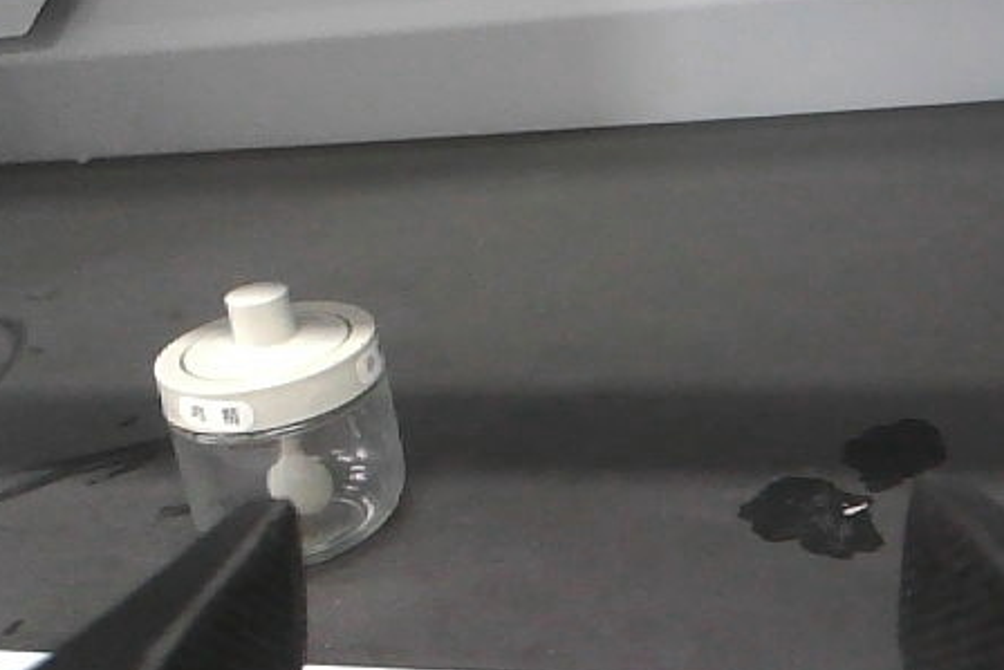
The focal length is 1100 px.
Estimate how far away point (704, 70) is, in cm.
98.9
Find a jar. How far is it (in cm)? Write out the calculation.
Location: (276, 404)
Opposite edges: (248, 284), (315, 561)
Apparent size = √((315 − 248)² + (561 − 284)²) = 285 px
Real size ≈ 10.8 cm
Distance = focal length × real size / apparent size = 1100 × 10.8 / 285 = 41.7 cm
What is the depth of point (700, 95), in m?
0.999
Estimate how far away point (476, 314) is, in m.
0.639
